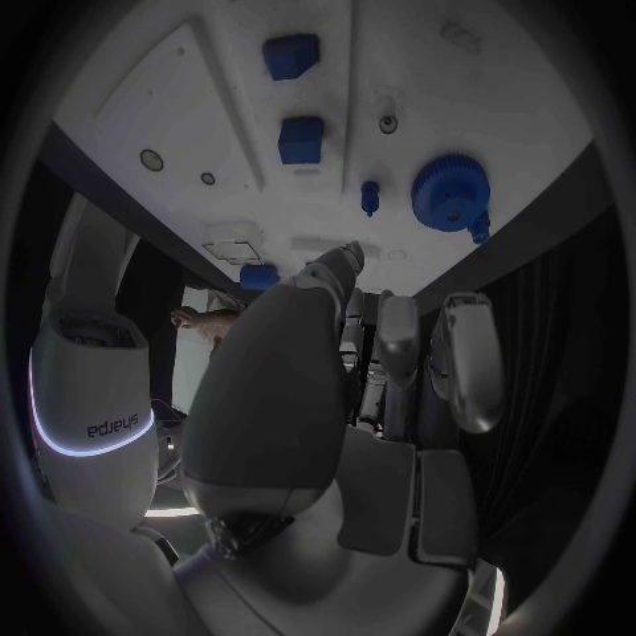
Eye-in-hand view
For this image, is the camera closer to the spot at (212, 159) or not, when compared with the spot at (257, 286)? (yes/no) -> Yes
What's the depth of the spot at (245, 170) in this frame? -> Roughly 109 mm
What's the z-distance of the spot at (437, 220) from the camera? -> Roughly 116 mm
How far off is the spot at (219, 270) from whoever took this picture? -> Roughly 334 mm
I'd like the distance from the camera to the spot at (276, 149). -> Roughly 94 mm
